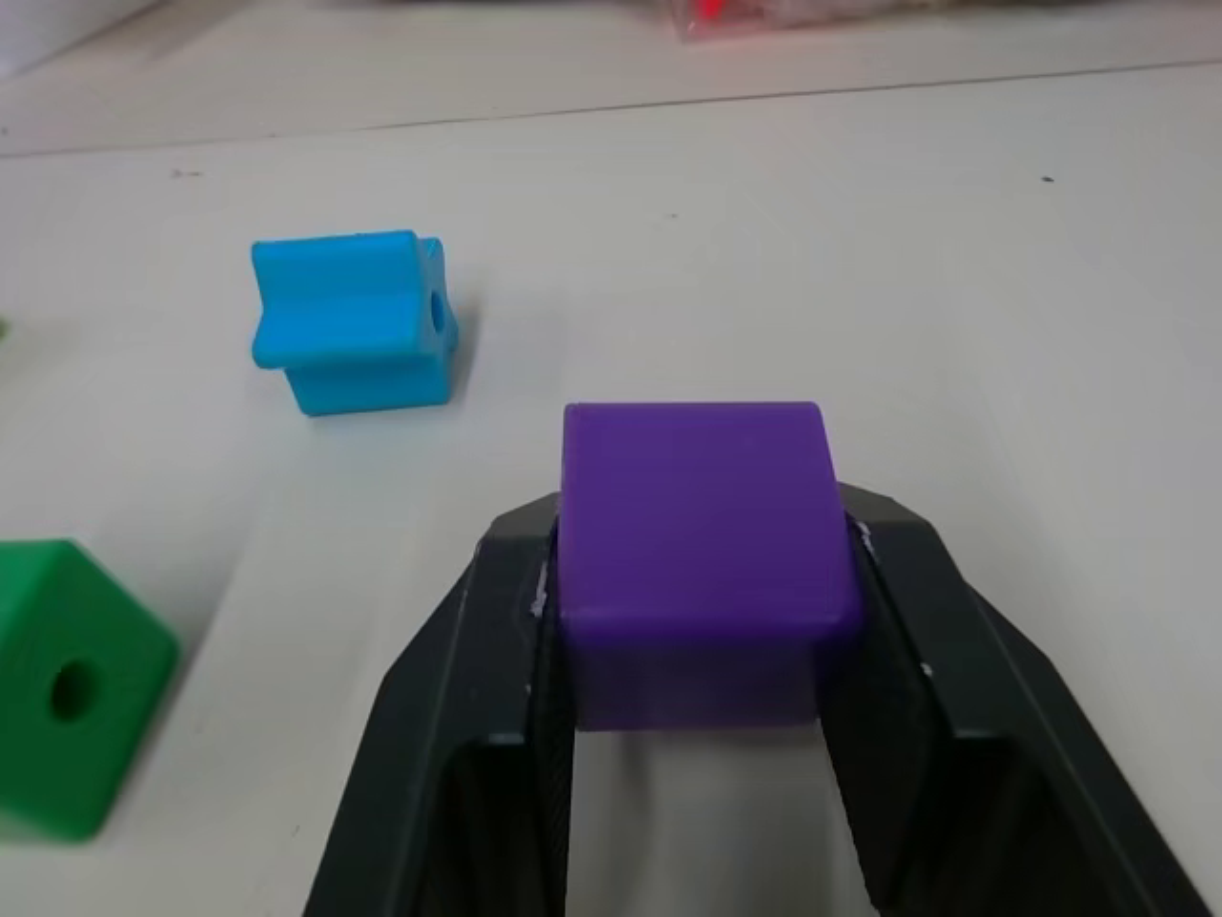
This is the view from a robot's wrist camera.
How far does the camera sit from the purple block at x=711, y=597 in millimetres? About 69 mm
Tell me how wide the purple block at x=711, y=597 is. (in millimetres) About 28 mm
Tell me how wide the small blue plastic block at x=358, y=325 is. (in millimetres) About 34 mm
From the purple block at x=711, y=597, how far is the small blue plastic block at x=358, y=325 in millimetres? About 87 mm
